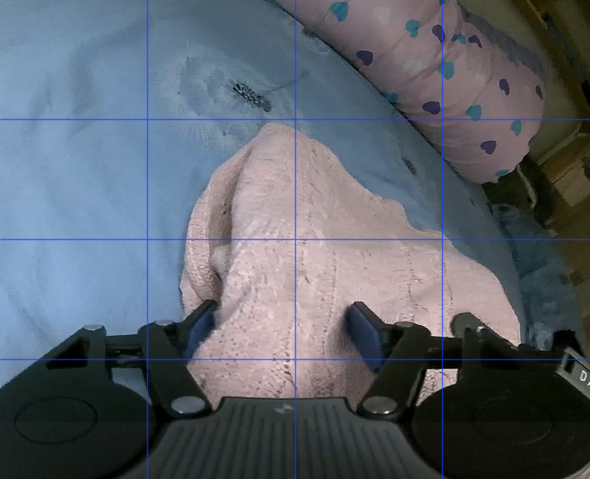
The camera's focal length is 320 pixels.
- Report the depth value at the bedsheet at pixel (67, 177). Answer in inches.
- 5.5 in
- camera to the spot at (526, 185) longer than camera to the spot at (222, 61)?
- Yes
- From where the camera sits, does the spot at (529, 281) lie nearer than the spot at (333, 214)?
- No
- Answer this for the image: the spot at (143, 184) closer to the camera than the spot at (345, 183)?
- Yes
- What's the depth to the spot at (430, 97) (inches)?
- 24.3 in
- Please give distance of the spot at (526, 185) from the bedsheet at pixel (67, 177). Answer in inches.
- 53.2 in
